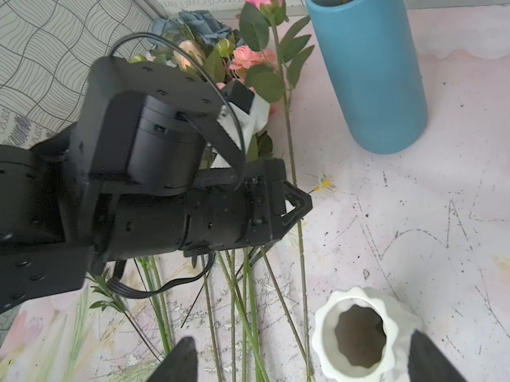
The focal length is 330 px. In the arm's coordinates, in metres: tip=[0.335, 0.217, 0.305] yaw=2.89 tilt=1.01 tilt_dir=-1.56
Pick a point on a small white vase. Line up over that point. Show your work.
Small white vase: at (363, 356)
Going straight down, the gripper lands at: (378, 354)
Offset right in the picture ≈ -0.009 m
Offset up in the picture ≈ -0.001 m
Picture right, in the arm's axes = (cos(yaw), sin(yaw)) = (cos(2.89), sin(2.89)) = (-0.969, 0.249)
Picture up, in the arm's axes = (-sin(yaw), cos(yaw)) = (-0.249, -0.969)
Move = offset right × picture right + offset up × picture up = -0.009 × (-0.969, 0.249) + (-0.001) × (-0.249, -0.969) = (0.009, -0.001) m
Target = tip + move = (0.335, 0.217) + (0.009, -0.001) = (0.344, 0.216) m
Length of the move = √(0.009² + (-0.001)²) = 0.009 m
Lined up before the move (within 0.02 m)? 0.009 < 0.02, so yes
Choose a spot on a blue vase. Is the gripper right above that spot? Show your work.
Blue vase: at (363, 29)
Going straight down, the gripper lands at: (378, 354)
Offset right in the picture ≈ 0.017 m, after correcting for the viewing angle (in raw pixels, the point is left of the landing spot)
Offset up in the picture ≈ 0.209 m
Picture right, in the arm's axes = (cos(yaw), sin(yaw)) = (cos(2.89), sin(2.89)) = (-0.969, 0.249)
Picture up, in the arm's axes = (-sin(yaw), cos(yaw)) = (-0.249, -0.969)
Move = offset right × picture right + offset up × picture up = 0.017 × (-0.969, 0.249) + 0.209 × (-0.249, -0.969) = (-0.069, -0.198) m
Target = tip + move = (0.335, 0.217) + (-0.069, -0.198) = (0.266, 0.019) m
Length of the move = √((-0.069)² + (-0.198)²) = 0.210 m
Lined up (within 0.02 m)? 0.210 ≥ 0.02, so no
